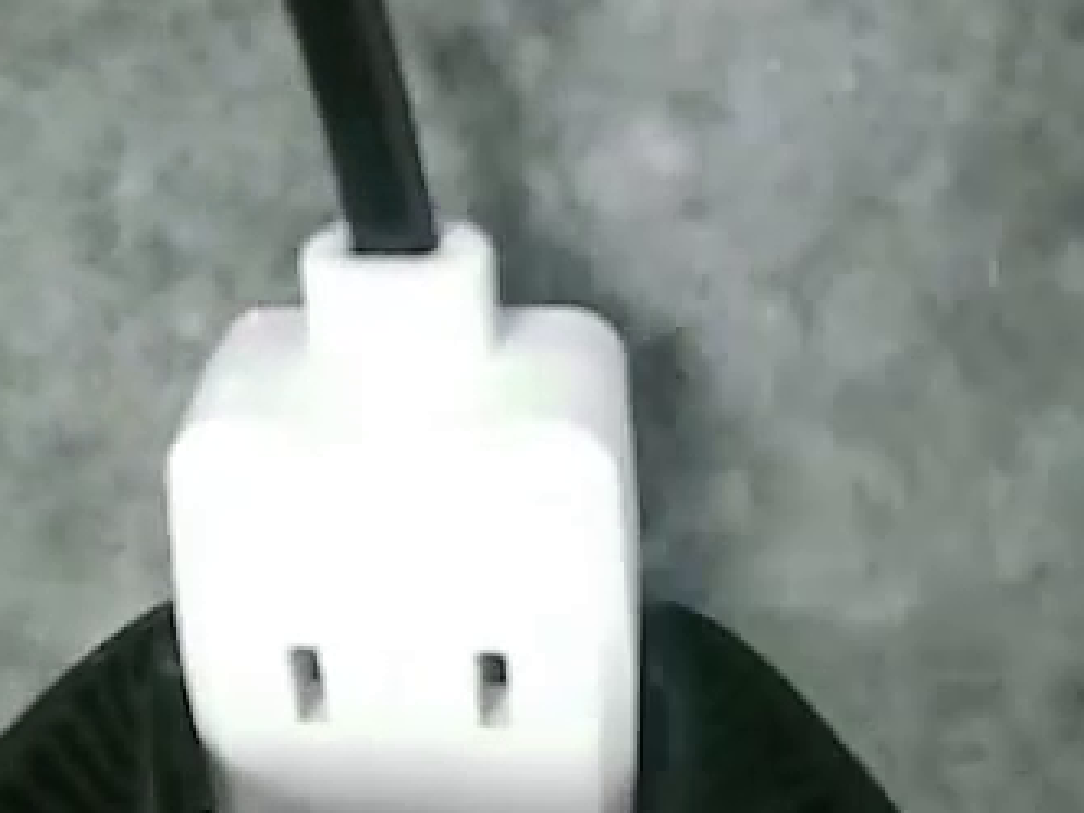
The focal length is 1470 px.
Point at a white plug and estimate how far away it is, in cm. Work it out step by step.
Pixel: (406, 520)
Endpoints: (177, 621), (638, 621)
Span in pixels = 638 - 177 = 461 px
Actual span ≈ 3.2 cm
Depth = focal length * actual span / span in pixels = 1470 * 3.2 / 461 = 10.2 cm
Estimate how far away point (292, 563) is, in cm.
9.8
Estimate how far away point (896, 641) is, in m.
0.12
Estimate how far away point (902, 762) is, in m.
0.13
